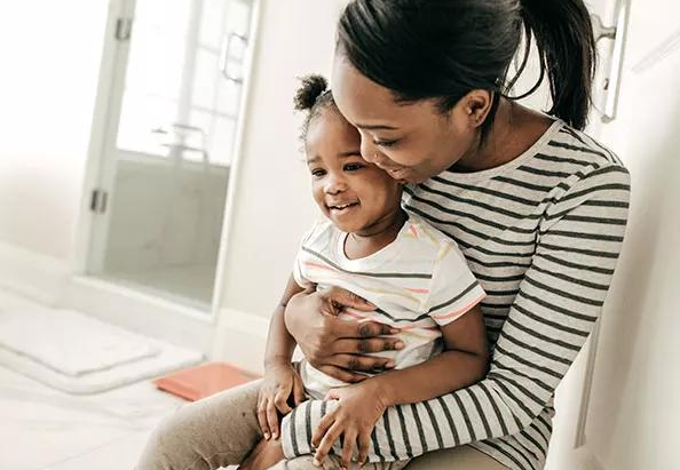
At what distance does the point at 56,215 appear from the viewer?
2.82 metres

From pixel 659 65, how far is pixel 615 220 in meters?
0.24

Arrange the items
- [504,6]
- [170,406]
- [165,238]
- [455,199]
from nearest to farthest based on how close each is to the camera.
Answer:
[504,6] < [455,199] < [170,406] < [165,238]

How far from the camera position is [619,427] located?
2.52 ft

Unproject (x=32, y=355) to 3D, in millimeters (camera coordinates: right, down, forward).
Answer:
(-978, 382, 2098)

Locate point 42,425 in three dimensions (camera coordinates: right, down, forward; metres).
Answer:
(-0.76, 0.49, 1.69)

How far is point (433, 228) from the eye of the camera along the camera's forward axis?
0.87 meters

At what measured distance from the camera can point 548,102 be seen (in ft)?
3.18

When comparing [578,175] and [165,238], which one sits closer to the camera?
[578,175]

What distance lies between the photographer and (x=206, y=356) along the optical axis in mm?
2348

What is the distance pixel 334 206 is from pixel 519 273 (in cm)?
26

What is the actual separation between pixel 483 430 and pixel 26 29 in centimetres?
291

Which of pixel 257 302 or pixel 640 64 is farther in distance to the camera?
pixel 257 302

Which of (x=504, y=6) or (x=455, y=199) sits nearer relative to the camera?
(x=504, y=6)

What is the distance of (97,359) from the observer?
2.16m

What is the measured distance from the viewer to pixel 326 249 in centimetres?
92

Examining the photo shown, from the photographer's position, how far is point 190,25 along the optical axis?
3.05m

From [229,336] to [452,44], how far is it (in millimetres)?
1781

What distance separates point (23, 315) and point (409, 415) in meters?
2.20

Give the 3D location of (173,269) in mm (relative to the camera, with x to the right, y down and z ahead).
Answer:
(-834, 171, 3260)

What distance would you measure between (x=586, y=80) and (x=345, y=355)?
0.49 meters

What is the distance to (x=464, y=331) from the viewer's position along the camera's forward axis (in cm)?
81

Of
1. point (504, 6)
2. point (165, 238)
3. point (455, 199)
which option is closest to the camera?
point (504, 6)
